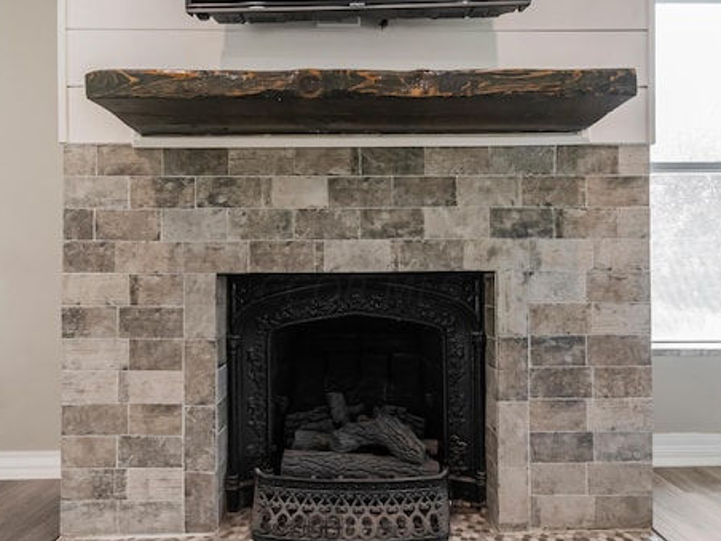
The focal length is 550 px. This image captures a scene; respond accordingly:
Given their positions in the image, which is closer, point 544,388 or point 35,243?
point 544,388

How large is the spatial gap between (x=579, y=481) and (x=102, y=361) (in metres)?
1.71

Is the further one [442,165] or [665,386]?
[665,386]

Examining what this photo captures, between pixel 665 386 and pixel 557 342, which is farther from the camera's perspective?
pixel 665 386

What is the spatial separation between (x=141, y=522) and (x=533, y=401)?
142cm

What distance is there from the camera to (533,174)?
76.4 inches

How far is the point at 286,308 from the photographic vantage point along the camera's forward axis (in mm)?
2041

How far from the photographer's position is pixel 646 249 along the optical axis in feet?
6.36

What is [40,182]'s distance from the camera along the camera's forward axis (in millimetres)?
2500

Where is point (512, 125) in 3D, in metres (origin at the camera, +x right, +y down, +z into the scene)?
(0.50, -0.48, 1.85)

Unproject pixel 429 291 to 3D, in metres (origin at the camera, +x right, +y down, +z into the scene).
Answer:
(0.26, 0.08, 2.03)

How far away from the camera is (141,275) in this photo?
191 centimetres

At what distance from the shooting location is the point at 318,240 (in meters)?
1.92

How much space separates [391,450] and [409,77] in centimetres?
128

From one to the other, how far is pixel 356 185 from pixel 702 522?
1.75 m

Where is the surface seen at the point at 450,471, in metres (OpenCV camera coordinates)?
(0.35, 0.77, 2.09)

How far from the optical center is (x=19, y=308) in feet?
8.18

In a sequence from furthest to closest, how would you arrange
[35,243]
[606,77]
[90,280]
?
[35,243] > [90,280] > [606,77]

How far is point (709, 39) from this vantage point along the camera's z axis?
285 centimetres

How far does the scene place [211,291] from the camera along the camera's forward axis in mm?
1914

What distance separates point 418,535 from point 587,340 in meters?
0.88

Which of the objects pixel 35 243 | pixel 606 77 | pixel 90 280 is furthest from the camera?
pixel 35 243

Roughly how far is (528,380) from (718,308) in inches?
59.7
